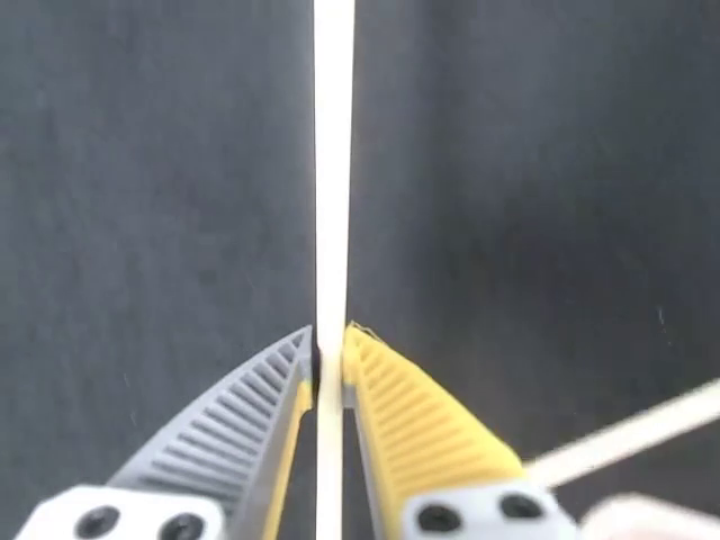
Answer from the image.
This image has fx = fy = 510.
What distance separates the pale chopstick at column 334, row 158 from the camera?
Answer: 0.115 metres.
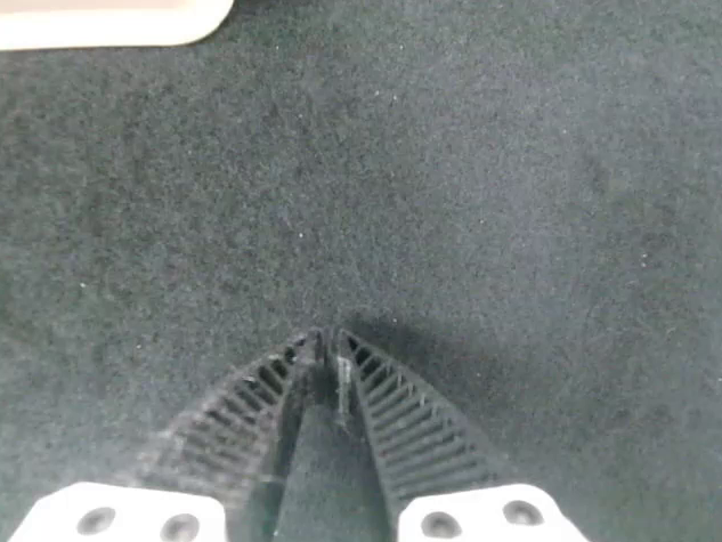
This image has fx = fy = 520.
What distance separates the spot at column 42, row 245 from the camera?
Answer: 0.123 metres.
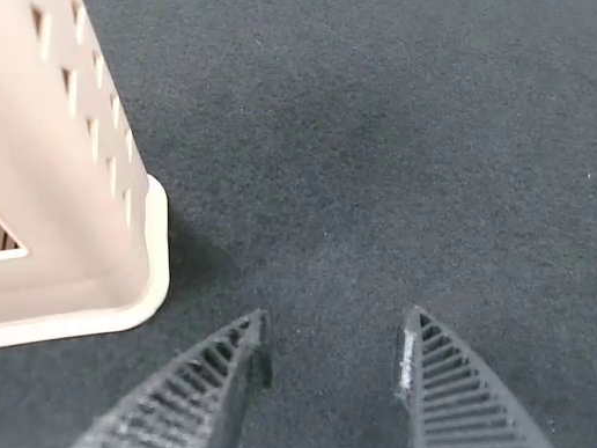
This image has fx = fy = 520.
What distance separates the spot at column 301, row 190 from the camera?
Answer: 0.208 metres.
